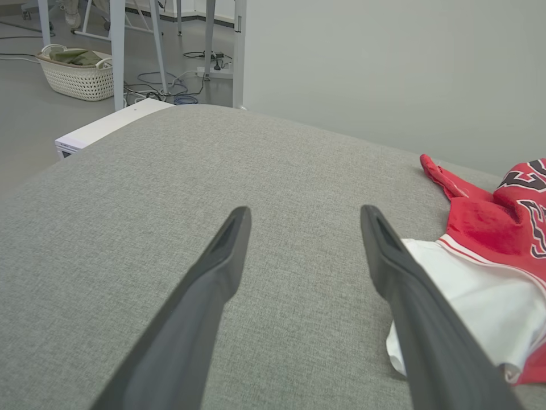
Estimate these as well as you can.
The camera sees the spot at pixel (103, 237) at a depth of 23 cm.
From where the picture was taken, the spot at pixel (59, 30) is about 195 cm away.
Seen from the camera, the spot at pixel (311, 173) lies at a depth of 32 cm.
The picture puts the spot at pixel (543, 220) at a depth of 24 cm.
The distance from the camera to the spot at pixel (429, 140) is 61 cm.
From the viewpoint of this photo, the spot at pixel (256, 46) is 64 cm away.
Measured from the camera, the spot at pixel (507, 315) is 17 cm away.
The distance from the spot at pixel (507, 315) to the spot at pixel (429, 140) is 54 cm.
